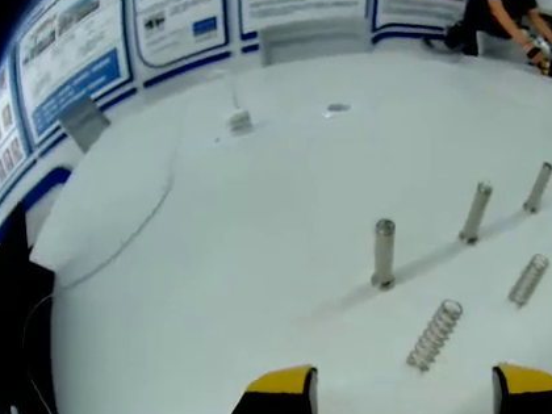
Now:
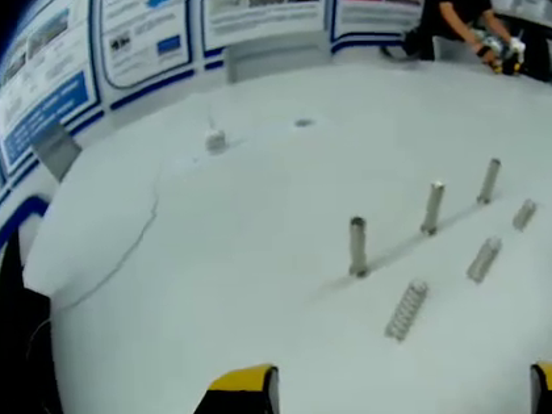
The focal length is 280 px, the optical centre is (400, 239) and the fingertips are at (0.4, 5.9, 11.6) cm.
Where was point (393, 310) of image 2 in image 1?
[419, 334]
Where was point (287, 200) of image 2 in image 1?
[308, 192]
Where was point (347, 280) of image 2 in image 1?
[369, 291]
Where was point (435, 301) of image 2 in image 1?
[469, 326]
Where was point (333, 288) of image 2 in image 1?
[352, 299]
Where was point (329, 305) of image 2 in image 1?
[343, 320]
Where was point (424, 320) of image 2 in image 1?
[454, 348]
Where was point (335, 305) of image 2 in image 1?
[353, 320]
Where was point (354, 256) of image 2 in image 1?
[378, 264]
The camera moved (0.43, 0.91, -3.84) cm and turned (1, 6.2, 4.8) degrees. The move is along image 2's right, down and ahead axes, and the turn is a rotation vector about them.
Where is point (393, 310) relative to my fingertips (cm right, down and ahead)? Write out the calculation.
Same point in image 1: (419, 334)
Lens distortion: small
Without the rotation = (419, 334) rotated by (-1, -6.2, -4.8) degrees = (397, 339)
Disparity in y = 339 - 310 = 29 px
Pixels from centre = 339 - 239 = 100 px
Depth = (focal length * move down - pixels from centre * move ahead) / disparity = (280 * 0.91 - 100 * (-3.84)) / 29 = (254.8 - (-384)) / 29 = 638.8 / 29 = 22.0 cm
Right of the camera ~ -0.6 cm
Down from the camera ~ 5.8 cm
Offset = (right, down, depth) - fingertips = (-0.6, 5.8, 22.0) - (0.4, 5.9, 11.6) = (-1.0, -0.1, 10.4) cm
Between the fingers? no
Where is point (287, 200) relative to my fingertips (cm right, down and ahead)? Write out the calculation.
Same point in image 1: (308, 192)
Lens distortion: too large to triangulate
Depth ~ 30.0 cm
Right of the camera ~ -13.0 cm
Down from the camera ~ -4.4 cm
Offset = (right, down, depth) - fingertips = (-13.0, -4.4, 30.0) - (0.4, 5.9, 11.6) = (-13.4, -10.3, 18.4) cm
Between the fingers? no
